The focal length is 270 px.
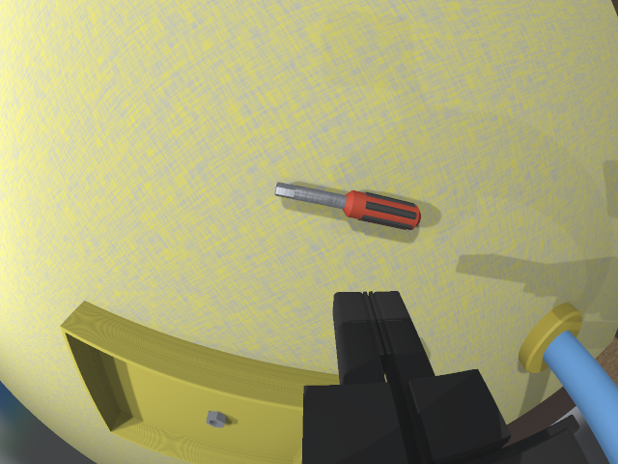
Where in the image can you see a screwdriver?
(358, 205)

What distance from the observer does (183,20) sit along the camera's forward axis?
11.1 cm

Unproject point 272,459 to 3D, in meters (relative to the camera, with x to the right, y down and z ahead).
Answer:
(-0.047, 0.296, 0.270)

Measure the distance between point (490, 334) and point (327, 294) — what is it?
0.542 feet

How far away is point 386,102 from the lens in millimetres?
134

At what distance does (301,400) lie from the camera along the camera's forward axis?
176mm

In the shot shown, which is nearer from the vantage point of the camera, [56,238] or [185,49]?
[185,49]

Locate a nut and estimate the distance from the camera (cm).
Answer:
(216, 417), 22.3 cm

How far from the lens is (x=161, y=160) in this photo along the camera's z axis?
0.142 metres

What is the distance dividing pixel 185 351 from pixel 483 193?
24.2cm

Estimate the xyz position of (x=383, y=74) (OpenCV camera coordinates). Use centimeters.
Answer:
(4.0, -8.4, 12.8)

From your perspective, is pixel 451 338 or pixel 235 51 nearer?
pixel 235 51

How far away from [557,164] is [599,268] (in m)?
0.173

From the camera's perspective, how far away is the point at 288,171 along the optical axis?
0.147 meters

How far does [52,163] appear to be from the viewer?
13.7 centimetres

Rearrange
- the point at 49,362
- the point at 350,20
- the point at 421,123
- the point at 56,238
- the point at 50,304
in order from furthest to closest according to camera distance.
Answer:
the point at 49,362, the point at 50,304, the point at 56,238, the point at 421,123, the point at 350,20

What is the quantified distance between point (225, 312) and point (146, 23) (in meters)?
0.198

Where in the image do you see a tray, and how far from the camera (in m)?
[182,407], 0.231 m

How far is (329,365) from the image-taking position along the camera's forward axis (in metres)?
0.205

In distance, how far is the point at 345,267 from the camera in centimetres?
17.0
